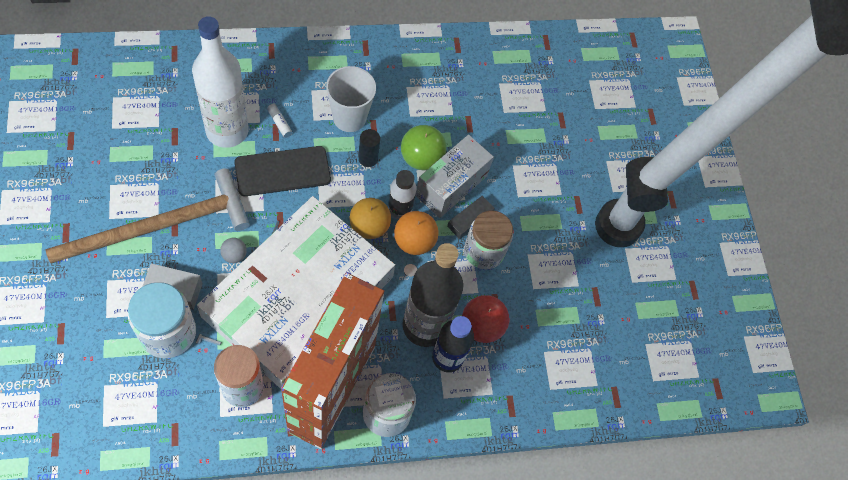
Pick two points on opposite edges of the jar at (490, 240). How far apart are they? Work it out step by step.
Actual size ≈ 6.7 cm
Edge pixels: (469, 233), (508, 246)
Size in the image = √((508 − 469)² + (246 − 233)²) = 41 px
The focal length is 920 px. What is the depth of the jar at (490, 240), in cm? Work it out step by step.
Distance from the camera = focal length × actual size / size in the image = 920 × 6.7 / 41 = 150.3 cm
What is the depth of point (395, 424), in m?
1.377
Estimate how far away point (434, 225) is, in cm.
155.2
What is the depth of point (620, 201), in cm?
155.9
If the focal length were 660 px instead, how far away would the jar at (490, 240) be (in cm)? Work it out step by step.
Distance from the camera = focal length × actual size / size in the image = 660 × 6.7 / 41 = 107.9 cm
